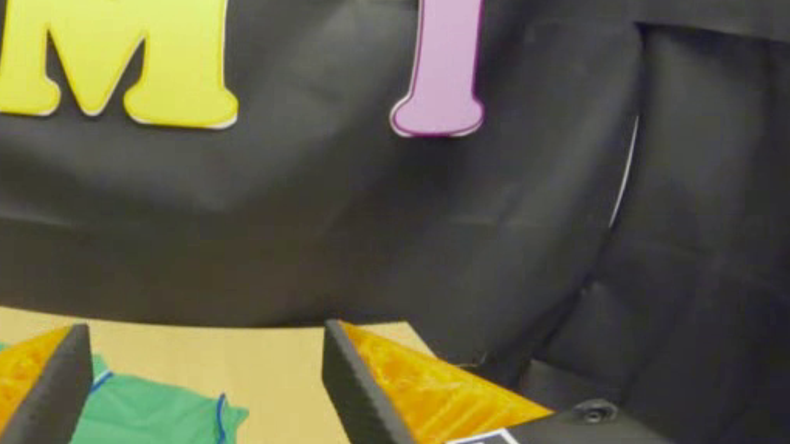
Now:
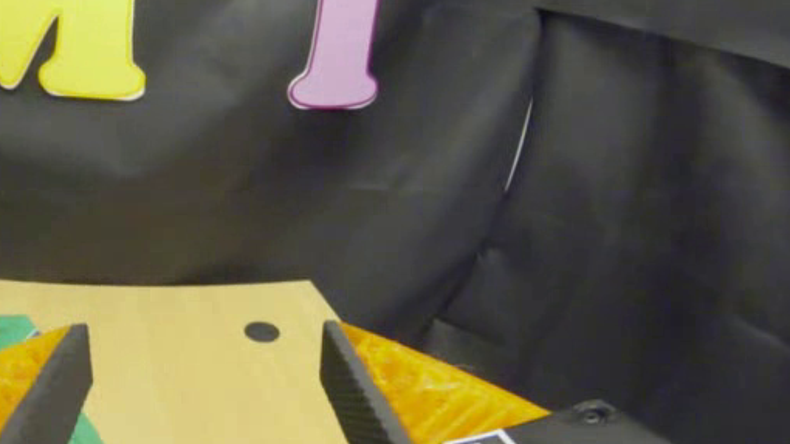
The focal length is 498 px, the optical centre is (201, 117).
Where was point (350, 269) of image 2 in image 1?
[452, 309]
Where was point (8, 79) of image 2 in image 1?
[91, 105]
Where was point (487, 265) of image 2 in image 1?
[591, 301]
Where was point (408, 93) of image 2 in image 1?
[513, 118]
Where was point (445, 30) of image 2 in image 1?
[547, 48]
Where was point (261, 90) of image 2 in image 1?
[362, 116]
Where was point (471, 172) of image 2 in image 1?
[578, 201]
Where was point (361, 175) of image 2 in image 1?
[467, 207]
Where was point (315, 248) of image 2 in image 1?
[416, 287]
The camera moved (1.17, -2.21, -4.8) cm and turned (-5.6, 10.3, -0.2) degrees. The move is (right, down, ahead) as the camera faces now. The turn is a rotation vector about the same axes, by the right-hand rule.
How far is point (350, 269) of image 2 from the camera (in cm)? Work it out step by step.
Same point in image 1: (452, 309)
Lens distortion: too large to triangulate
Estimated depth ≈ 85.3 cm
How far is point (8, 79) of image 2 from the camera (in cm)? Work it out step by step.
Same point in image 1: (91, 105)
Lens distortion: too large to triangulate
Estimated depth ≈ 65.7 cm
